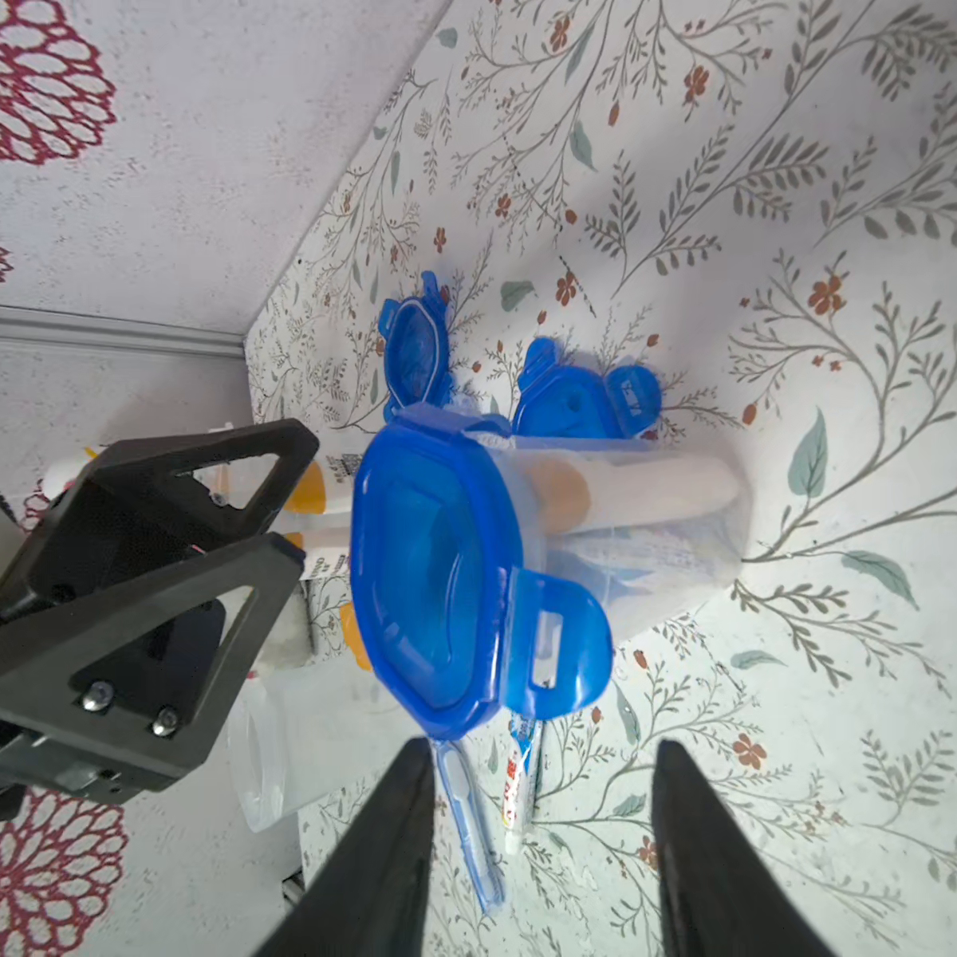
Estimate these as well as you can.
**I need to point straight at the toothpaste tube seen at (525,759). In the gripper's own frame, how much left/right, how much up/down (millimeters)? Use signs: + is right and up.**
[-13, -219]

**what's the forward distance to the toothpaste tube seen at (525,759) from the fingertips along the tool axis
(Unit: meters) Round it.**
0.17

